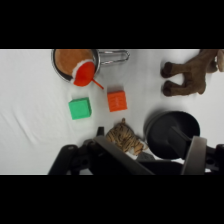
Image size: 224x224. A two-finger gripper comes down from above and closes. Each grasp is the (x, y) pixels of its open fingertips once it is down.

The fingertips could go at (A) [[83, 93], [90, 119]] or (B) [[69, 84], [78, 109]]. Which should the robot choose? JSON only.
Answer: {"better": "A", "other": "finger_hits_object"}

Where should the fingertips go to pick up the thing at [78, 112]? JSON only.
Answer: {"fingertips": [[81, 120], [82, 94]]}

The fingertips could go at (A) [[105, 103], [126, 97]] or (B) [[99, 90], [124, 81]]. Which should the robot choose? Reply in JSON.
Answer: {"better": "A", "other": "misses"}

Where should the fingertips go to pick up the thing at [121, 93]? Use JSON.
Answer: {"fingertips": [[104, 102], [127, 98]]}

